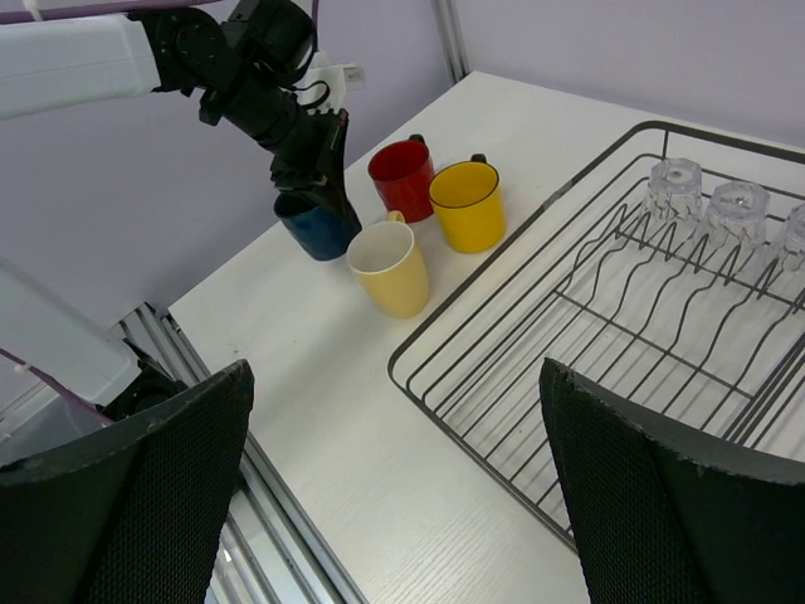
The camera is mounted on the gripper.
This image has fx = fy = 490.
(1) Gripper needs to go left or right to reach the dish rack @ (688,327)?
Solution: I'd say right.
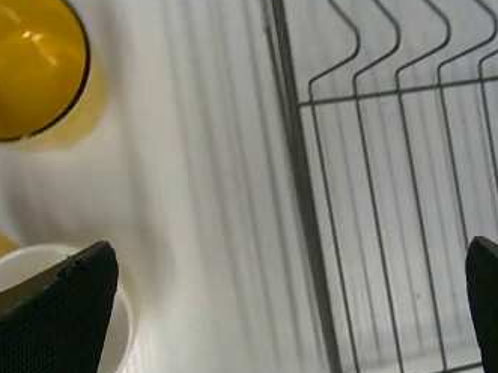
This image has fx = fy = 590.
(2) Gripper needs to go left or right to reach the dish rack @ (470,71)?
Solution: I'd say right.
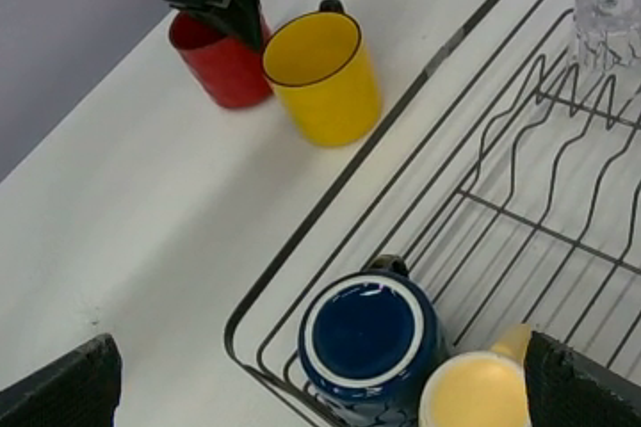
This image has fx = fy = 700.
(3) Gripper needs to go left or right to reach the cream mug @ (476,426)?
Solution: I'd say right.
